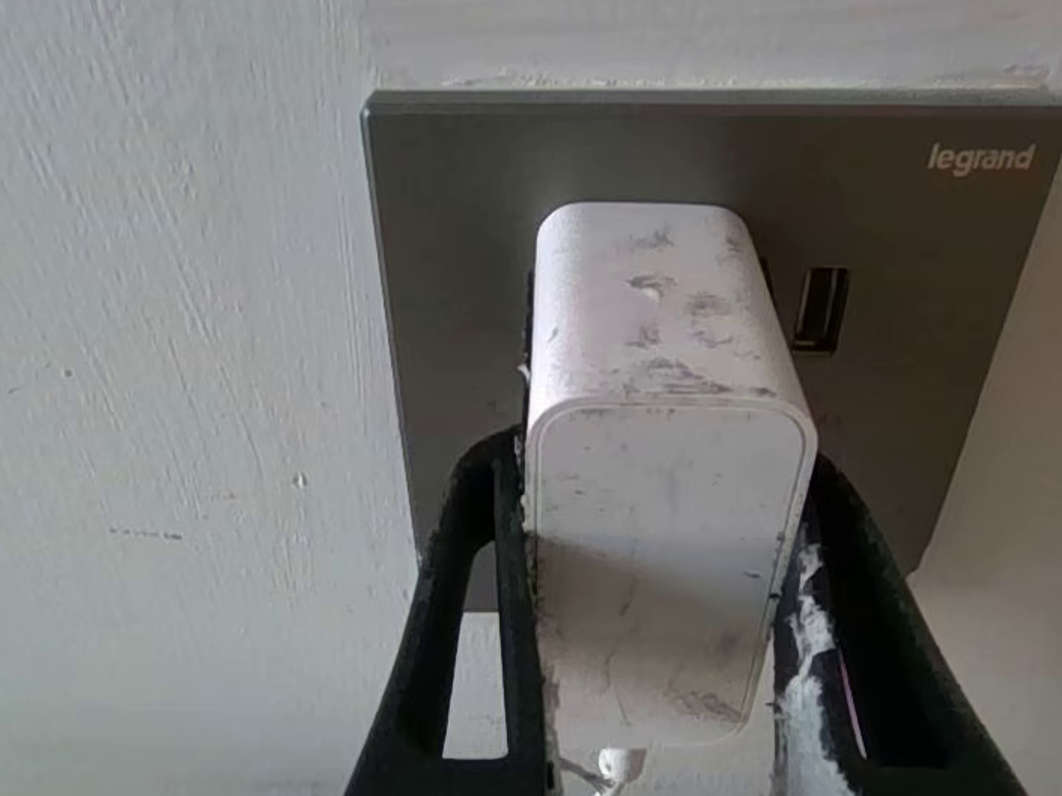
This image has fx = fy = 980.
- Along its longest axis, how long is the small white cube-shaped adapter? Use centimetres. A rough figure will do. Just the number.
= 7
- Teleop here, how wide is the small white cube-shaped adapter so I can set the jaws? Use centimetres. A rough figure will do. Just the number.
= 3
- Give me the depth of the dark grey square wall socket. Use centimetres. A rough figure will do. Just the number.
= 13
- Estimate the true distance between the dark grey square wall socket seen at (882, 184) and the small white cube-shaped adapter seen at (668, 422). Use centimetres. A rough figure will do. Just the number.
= 6
